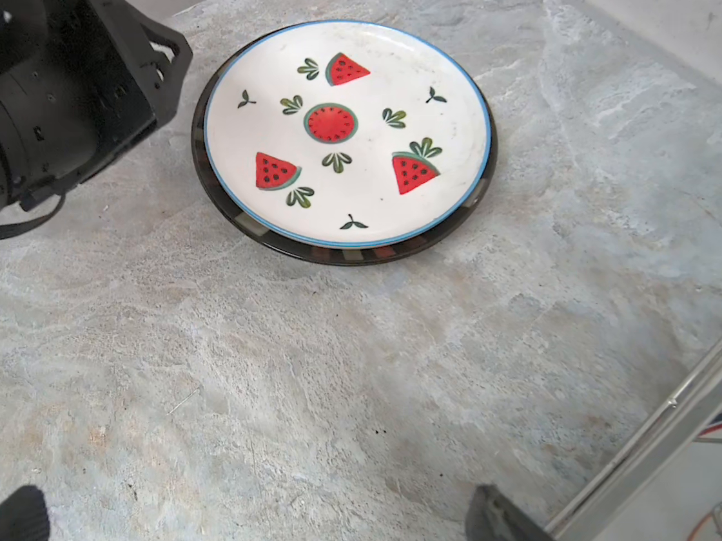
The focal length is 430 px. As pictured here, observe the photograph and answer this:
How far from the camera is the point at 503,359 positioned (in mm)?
303

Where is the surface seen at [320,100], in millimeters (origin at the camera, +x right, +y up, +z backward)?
(-35, 127, -350)

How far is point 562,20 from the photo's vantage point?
0.457 metres

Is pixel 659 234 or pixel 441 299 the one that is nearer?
pixel 441 299

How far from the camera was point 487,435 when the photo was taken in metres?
0.281

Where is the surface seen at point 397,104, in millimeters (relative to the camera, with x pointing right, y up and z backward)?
(24, 121, -359)

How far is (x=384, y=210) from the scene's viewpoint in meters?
0.313

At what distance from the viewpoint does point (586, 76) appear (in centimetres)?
42.8

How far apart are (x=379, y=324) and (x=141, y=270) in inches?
6.63

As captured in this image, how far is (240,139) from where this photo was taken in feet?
1.053

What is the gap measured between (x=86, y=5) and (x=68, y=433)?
0.221 metres

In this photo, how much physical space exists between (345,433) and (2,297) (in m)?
0.250

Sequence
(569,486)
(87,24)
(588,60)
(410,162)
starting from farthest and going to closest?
1. (588,60)
2. (410,162)
3. (569,486)
4. (87,24)

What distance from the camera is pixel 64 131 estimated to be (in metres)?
0.157

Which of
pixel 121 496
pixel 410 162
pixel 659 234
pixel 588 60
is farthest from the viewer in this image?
pixel 588 60

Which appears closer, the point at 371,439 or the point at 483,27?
the point at 371,439

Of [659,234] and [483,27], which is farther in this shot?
[483,27]

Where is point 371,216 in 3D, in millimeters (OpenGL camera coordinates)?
(3, 34, -308)

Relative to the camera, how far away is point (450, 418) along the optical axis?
0.281m

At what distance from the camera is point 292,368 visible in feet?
0.898

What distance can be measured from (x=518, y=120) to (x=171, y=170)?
0.284 metres

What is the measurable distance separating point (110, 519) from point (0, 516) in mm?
188

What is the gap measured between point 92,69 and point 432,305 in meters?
0.240
